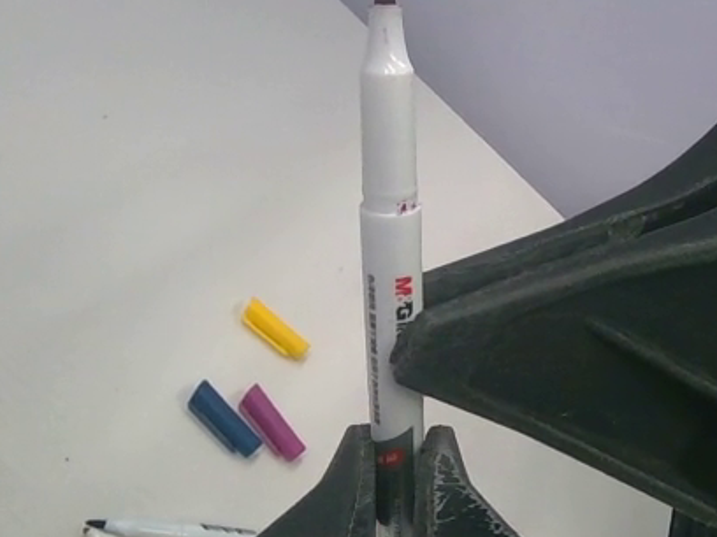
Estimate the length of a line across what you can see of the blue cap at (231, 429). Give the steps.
Real span: about 4.0 cm
Edge pixels: (193, 391), (254, 452)
Span in the image = sqrt((254 - 193)^2 + (452 - 391)^2) = 86 px
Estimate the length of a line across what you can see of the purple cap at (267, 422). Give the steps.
Real span: about 4.0 cm
Edge pixels: (246, 395), (295, 459)
Span in the image = sqrt((295 - 246)^2 + (459 - 395)^2) = 81 px
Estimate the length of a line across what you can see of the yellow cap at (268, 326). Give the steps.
Real span: about 4.0 cm
Edge pixels: (246, 308), (305, 355)
Span in the image = sqrt((305 - 246)^2 + (355 - 308)^2) = 75 px
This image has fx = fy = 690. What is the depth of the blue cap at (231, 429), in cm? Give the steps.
Depth = focal length * real span / span in the image = 690 * 4.0 / 86 = 32.1 cm
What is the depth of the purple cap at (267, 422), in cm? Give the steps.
Depth = focal length * real span / span in the image = 690 * 4.0 / 81 = 34.1 cm
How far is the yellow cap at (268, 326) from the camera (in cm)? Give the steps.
Depth = focal length * real span / span in the image = 690 * 4.0 / 75 = 36.8 cm
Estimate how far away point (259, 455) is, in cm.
32.9
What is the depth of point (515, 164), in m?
0.717
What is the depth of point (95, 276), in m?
0.330
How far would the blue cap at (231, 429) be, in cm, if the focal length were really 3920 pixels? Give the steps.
Depth = focal length * real span / span in the image = 3920 * 4.0 / 86 = 182.3 cm
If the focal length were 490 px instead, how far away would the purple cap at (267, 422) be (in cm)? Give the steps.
Depth = focal length * real span / span in the image = 490 * 4.0 / 81 = 24.2 cm
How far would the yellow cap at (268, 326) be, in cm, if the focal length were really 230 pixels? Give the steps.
Depth = focal length * real span / span in the image = 230 * 4.0 / 75 = 12.3 cm
